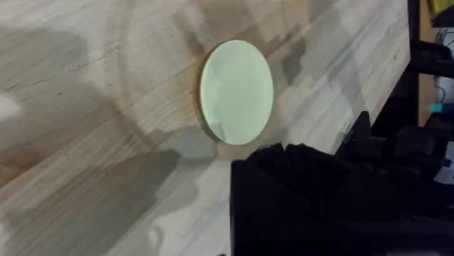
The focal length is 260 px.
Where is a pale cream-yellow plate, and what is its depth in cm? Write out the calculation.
Position in the image: (237, 78)
Opposite edges: (236, 40), (236, 144)
Span in the image = 144 - 40 = 104 px
Actual span: about 11.4 cm
Depth = focal length * actual span / span in the image = 260 * 11.4 / 104 = 28.5 cm
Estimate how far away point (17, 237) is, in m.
0.17
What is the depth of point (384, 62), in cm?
64.1
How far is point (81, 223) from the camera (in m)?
0.19
